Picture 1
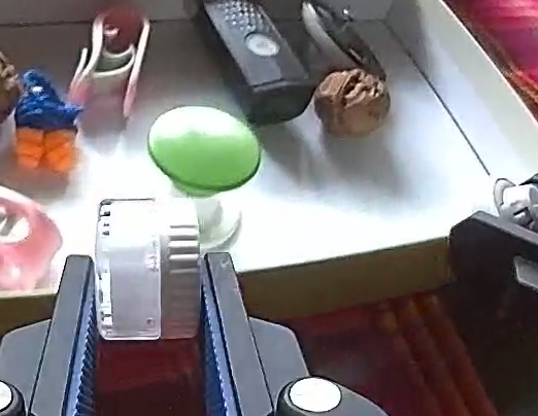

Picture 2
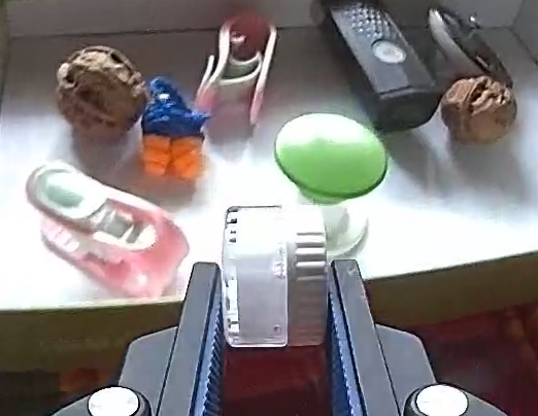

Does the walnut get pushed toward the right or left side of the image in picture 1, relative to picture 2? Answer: Left
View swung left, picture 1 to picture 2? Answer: Yes
